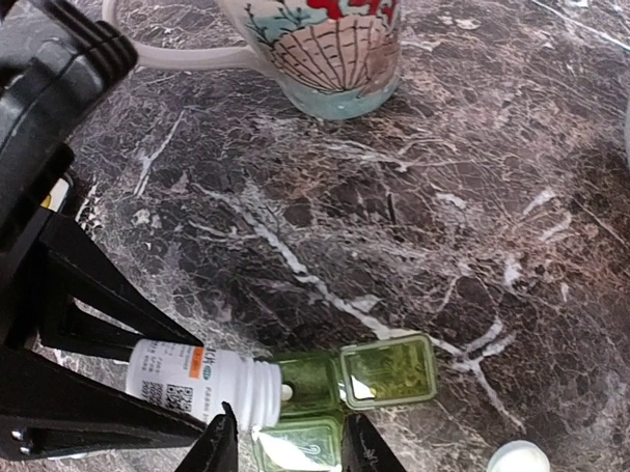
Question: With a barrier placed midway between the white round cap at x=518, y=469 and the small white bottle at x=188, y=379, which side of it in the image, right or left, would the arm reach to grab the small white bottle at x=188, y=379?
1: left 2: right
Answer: 1: left

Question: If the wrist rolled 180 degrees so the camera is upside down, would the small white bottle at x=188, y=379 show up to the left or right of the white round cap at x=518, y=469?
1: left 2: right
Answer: 2: right

